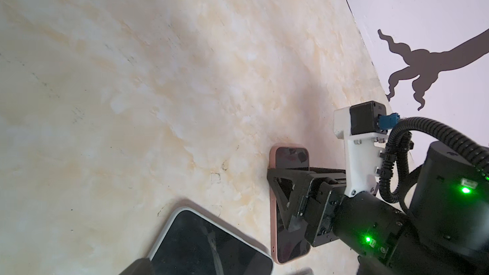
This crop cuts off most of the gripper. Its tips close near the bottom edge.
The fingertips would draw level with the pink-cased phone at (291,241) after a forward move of 6.4 in.
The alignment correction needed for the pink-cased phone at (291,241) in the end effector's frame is 2.1 in right and 6.6 in down.
